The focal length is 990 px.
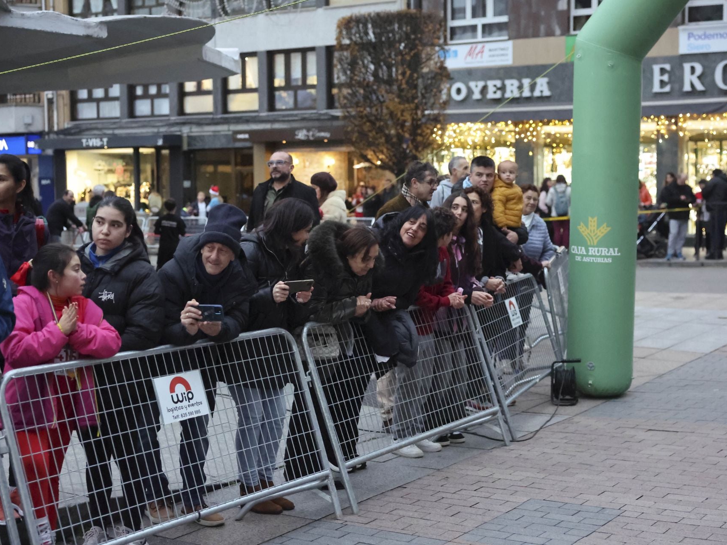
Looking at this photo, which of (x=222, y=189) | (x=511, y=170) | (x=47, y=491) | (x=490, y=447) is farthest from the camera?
(x=222, y=189)

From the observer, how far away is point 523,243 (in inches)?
350

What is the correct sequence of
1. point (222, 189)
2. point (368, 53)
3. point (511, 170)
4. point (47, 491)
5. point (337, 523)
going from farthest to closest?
point (222, 189), point (368, 53), point (511, 170), point (337, 523), point (47, 491)

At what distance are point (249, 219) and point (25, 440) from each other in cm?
507

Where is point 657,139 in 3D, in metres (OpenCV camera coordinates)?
(7.69, -3.49, 25.65)

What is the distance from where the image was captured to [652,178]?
25.9 meters

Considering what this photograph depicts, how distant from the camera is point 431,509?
549cm

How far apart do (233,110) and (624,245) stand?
27.6 meters

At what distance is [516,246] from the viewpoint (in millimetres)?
8186

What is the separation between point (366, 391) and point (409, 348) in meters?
0.42

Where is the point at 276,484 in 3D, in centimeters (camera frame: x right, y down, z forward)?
(-47, 114, 533)

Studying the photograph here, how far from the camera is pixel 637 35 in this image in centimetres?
778

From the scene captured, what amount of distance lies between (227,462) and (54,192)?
35170 millimetres

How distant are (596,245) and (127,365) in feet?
15.2

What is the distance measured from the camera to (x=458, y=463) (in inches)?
255

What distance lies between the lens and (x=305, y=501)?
5708mm

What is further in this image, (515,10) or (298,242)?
(515,10)

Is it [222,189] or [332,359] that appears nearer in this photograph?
[332,359]

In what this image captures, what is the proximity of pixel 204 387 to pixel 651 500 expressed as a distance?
2.59m

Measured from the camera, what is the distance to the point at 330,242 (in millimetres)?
5581

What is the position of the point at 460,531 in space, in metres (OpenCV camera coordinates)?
(0.50, 1.33, 5.06)

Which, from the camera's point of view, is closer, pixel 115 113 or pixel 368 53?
pixel 368 53

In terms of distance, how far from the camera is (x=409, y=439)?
20.0 ft
